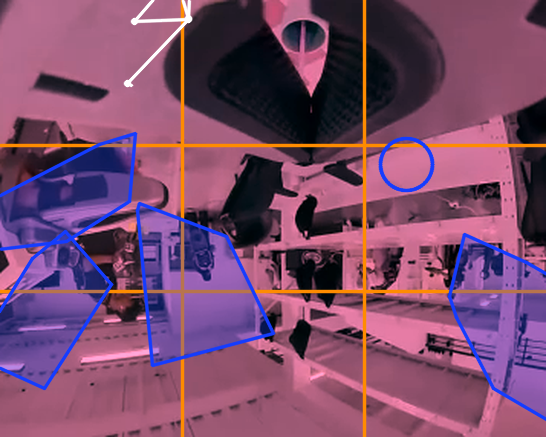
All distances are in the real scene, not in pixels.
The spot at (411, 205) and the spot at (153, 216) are 315 cm apart.
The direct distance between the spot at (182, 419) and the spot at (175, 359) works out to 193 cm.
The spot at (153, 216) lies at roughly 197 cm from the camera.
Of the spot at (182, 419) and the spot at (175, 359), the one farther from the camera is the spot at (175, 359).
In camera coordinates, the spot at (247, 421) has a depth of 189 cm.
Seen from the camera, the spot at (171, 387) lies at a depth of 265 cm.
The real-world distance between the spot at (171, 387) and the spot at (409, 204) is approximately 429 cm.
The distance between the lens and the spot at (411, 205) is 295 cm.
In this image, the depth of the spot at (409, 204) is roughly 293 cm.
